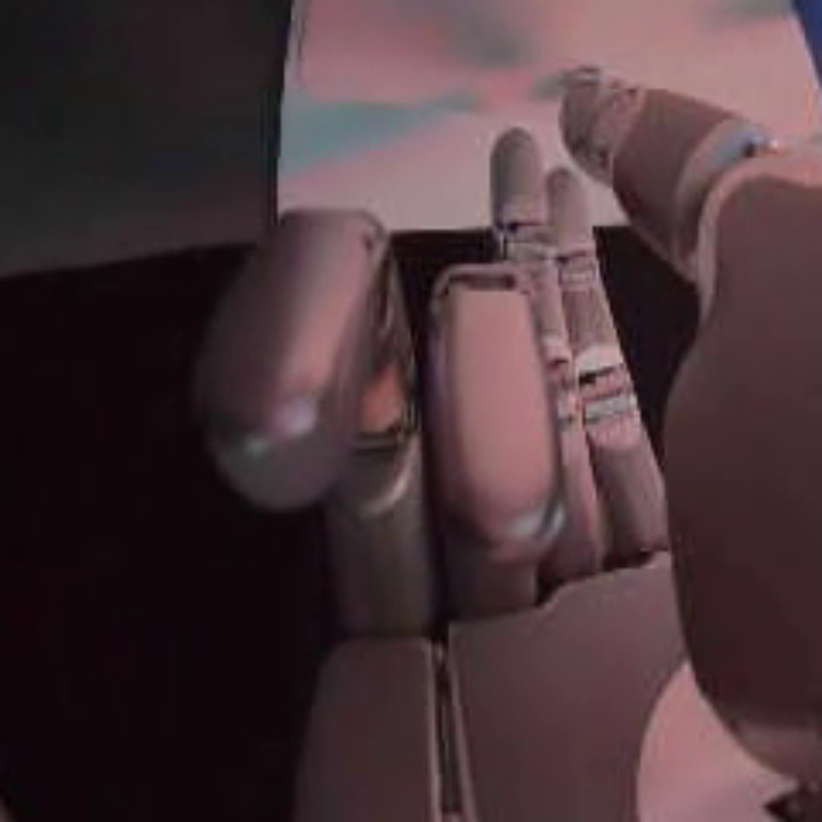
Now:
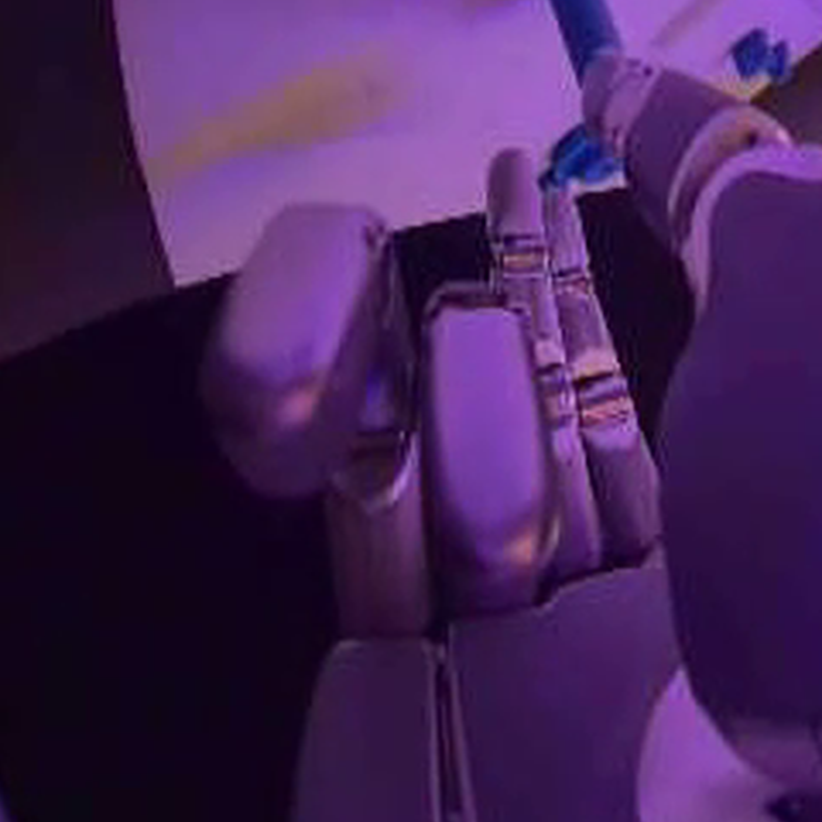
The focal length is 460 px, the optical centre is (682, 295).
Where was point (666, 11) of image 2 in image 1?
out of view
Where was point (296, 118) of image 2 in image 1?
[481, 79]
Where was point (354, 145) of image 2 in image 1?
[525, 127]
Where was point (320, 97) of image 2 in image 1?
[517, 63]
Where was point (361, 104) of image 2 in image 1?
[554, 84]
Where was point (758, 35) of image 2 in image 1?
out of view
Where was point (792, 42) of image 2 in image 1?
out of view
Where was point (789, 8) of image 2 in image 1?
out of view
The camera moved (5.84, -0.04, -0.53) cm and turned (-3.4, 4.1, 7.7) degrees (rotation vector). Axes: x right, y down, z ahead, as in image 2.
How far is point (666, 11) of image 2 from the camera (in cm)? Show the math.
In image 1: out of view, so can't triangulate
Estimated depth ~ 19.7 cm
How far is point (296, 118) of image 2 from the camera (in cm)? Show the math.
In image 1: (481, 79)
Lens distortion: too large to triangulate
Estimated depth ~ 12.2 cm
